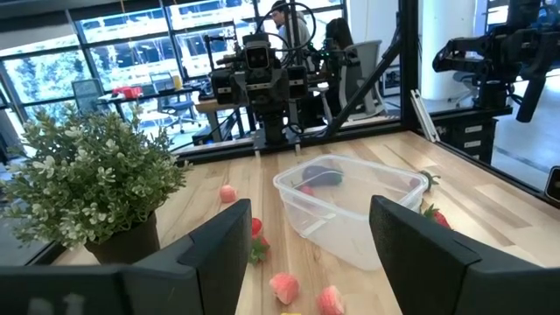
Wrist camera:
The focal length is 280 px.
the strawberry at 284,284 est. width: 0.03m
